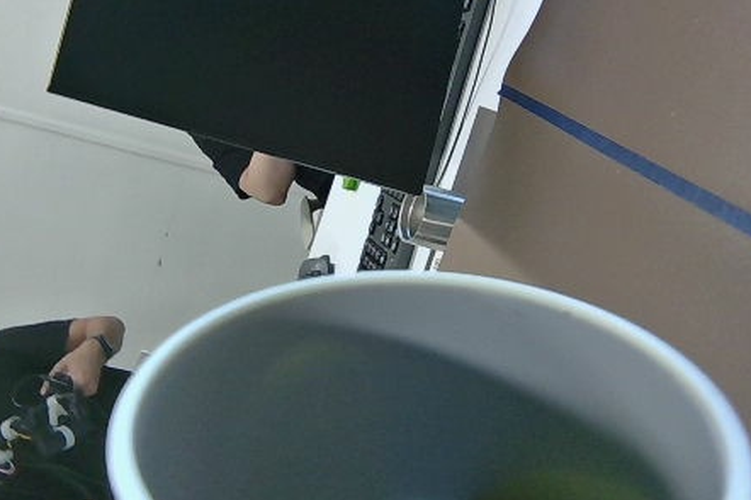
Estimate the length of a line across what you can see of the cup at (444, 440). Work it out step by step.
Physical size ≈ 9.0 cm
Endpoints: (107, 440), (746, 440)
Size in the image = 746 - 107 = 639 px
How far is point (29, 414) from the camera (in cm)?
152.8
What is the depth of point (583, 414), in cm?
13.8
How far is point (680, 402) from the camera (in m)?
0.119
